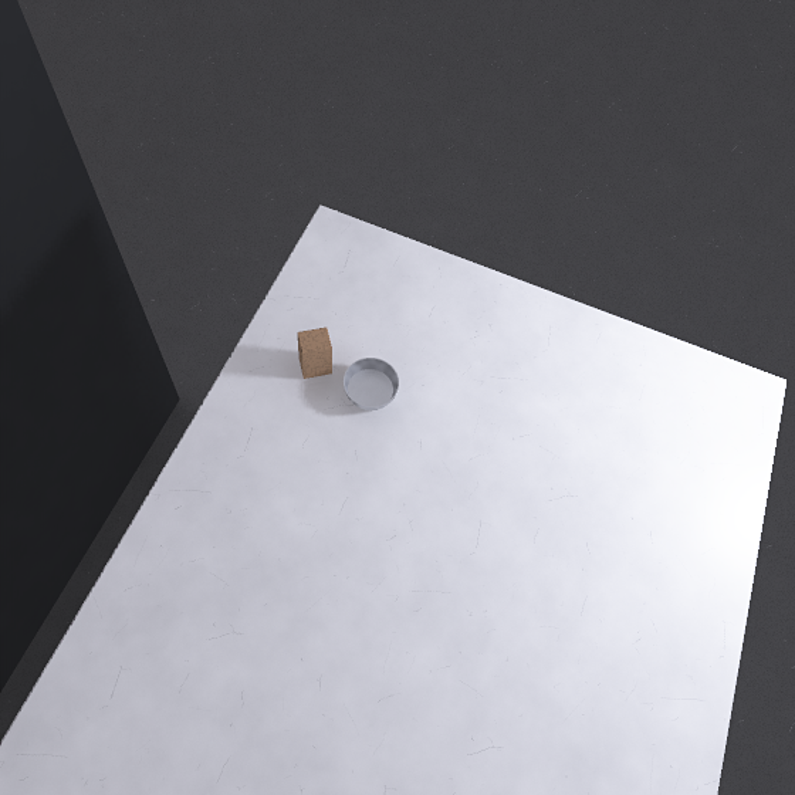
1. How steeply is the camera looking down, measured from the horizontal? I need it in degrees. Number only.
63
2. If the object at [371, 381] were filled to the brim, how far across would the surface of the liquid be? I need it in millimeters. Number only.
55
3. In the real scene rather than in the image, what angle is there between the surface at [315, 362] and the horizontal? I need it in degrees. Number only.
90
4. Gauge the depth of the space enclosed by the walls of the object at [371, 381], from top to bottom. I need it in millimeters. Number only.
16
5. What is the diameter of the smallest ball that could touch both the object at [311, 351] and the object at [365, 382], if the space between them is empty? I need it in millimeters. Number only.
16
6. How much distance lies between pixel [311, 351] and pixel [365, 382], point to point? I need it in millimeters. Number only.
75
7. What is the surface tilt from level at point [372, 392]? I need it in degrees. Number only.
0
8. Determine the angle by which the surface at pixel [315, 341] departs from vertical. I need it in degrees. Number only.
89
